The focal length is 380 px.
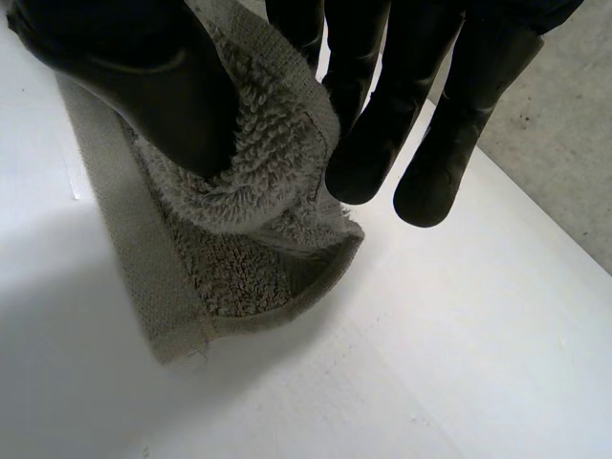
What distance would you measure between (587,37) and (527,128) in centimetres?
13.2

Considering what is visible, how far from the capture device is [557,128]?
1.814 feet

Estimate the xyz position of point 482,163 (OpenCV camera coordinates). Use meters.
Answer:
(0.274, -0.097, 0.572)

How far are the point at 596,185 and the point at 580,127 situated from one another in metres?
0.088

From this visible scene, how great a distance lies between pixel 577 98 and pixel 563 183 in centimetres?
12.1

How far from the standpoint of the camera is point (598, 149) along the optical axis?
533mm

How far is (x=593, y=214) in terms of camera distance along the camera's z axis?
55.6 cm

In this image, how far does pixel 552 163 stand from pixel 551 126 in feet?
0.183

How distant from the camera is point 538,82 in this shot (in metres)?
0.552

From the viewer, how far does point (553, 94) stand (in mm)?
545

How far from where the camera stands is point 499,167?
0.592 metres

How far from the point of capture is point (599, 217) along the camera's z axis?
21.77 inches

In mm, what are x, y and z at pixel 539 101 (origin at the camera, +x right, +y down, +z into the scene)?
(354, -186, 557)

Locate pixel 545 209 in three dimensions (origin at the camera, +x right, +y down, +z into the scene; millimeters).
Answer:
(381, -26, 587)

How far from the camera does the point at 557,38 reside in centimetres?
52.7

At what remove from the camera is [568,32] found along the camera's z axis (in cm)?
51.9
